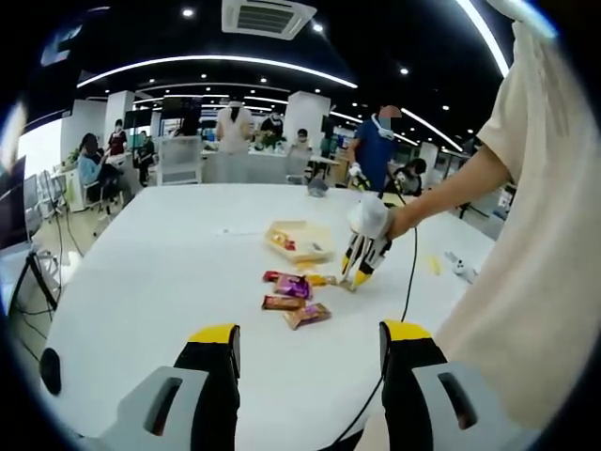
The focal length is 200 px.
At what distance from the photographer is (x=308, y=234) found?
0.65 meters

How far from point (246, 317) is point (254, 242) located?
0.880 ft

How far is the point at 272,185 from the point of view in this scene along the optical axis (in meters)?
1.17

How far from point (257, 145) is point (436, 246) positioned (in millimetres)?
3210

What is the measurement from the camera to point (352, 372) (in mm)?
258

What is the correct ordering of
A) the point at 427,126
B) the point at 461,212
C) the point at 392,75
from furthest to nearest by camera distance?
the point at 427,126 > the point at 392,75 > the point at 461,212

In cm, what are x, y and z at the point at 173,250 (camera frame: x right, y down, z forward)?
(-35.9, 5.0, 45.2)

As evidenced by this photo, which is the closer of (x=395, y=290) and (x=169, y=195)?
(x=395, y=290)

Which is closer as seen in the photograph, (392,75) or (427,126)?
(392,75)

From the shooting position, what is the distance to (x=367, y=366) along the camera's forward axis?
0.883ft

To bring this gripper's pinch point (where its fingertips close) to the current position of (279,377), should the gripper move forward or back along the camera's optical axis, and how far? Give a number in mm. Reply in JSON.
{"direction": "forward", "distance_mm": 114}

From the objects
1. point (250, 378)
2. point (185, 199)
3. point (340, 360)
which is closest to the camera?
point (250, 378)

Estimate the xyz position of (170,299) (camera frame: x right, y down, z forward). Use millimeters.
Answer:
(-272, 135, 316)

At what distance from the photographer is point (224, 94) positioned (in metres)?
4.66

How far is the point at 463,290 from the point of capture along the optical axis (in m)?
0.49

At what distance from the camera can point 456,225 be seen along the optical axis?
1230 mm

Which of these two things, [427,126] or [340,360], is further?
[427,126]

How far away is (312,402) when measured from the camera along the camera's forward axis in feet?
0.67

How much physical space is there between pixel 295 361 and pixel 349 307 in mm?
175

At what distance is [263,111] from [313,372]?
6.59 metres

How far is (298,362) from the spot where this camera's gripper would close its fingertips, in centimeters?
21.2

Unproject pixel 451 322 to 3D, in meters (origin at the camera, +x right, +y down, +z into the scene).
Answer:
(0.368, 0.231, 0.367)

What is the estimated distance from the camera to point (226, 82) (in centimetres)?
412.9

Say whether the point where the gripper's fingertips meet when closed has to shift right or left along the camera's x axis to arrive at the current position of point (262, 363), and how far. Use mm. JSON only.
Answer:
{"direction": "left", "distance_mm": 65}

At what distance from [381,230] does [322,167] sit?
139.26 inches

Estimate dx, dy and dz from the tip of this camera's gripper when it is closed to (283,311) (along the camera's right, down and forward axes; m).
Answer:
(-0.041, 0.103, 0.237)

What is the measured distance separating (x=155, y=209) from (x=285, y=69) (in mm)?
4930
